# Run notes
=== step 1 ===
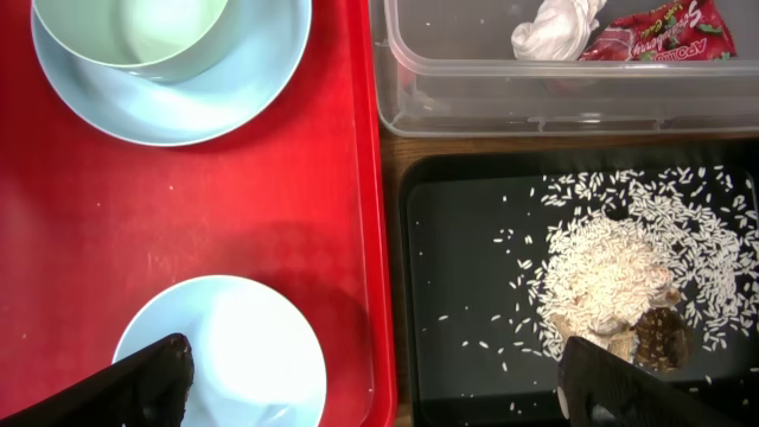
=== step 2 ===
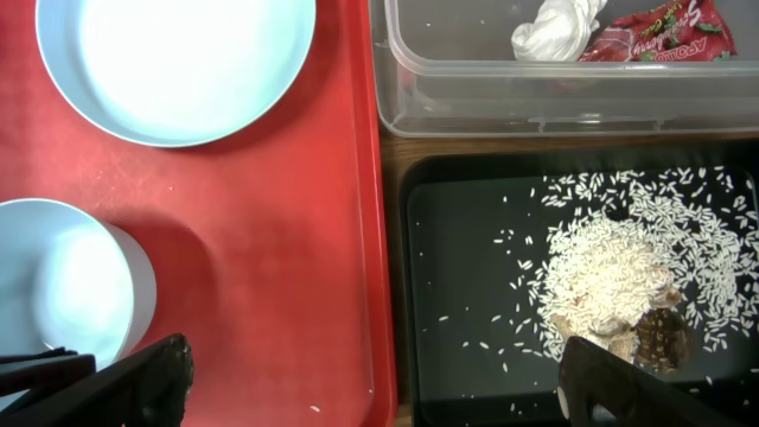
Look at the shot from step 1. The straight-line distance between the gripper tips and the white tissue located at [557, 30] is twenty-four centimetres.
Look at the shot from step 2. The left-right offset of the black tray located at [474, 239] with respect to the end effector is seven centimetres right.
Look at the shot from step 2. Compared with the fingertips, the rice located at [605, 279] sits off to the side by fifteen centimetres right.
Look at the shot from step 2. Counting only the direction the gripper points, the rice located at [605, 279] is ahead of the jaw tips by fourteen centimetres.
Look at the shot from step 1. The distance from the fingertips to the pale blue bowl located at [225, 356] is nineteen centimetres.
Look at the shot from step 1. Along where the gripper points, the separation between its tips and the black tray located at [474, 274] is fifteen centimetres.
